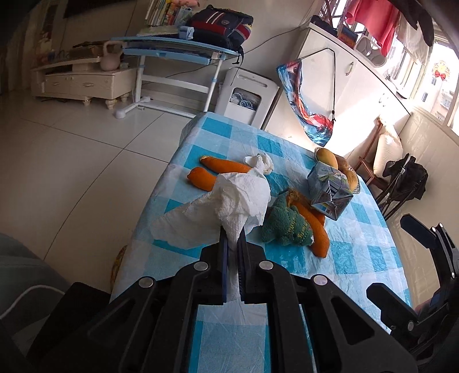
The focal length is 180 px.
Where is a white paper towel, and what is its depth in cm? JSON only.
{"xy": [238, 200], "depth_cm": 11.0}
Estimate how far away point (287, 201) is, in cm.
22.1
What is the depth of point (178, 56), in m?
0.725
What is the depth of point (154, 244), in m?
0.141
